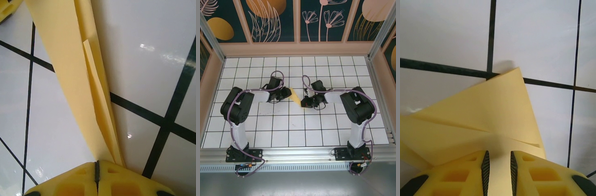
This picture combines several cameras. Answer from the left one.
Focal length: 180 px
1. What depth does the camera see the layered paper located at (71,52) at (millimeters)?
around 93 mm
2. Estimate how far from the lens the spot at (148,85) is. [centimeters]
around 7.2 cm
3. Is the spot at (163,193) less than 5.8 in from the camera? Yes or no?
yes
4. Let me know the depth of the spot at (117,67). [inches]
around 3.2 in
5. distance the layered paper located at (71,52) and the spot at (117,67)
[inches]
around 1.1 in
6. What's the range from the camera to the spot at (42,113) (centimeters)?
around 12.7 cm
